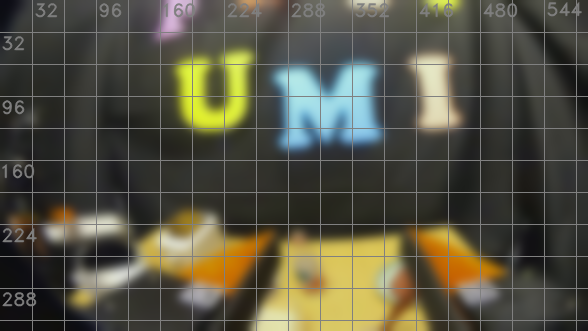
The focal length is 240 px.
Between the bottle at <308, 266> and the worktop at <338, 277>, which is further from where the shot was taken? The worktop is further.
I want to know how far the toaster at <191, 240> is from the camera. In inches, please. Roughly 22.4in from the viewpoint.
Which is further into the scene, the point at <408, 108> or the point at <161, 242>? The point at <408, 108> is more distant.
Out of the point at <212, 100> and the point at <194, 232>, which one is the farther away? The point at <212, 100> is further away.
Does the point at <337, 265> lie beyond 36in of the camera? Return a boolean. false
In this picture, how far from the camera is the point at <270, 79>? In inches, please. 31.5in from the camera.
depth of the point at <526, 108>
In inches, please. Maybe 21.4in.
